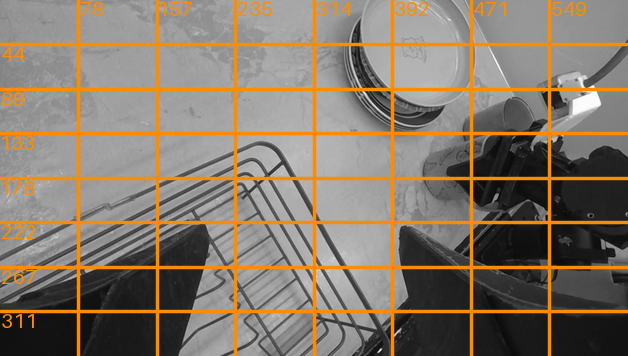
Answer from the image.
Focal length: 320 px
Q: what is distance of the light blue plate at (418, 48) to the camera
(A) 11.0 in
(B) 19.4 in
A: B
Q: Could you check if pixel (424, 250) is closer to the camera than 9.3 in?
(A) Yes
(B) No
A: A
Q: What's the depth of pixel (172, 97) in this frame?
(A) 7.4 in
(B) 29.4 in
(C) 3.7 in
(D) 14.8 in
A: D
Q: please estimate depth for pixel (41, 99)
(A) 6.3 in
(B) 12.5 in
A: B
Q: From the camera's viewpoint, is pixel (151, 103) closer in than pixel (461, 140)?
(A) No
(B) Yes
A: B
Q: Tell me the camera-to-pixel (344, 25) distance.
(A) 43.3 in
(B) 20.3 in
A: B
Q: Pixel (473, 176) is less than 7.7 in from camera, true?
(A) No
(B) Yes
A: A
